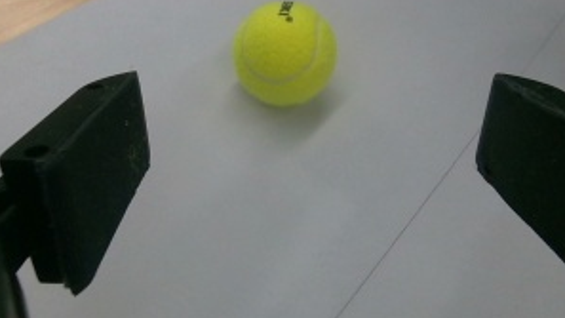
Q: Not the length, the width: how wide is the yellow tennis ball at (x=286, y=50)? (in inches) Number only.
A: 2.4
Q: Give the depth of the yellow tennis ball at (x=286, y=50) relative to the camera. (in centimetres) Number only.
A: 23.8
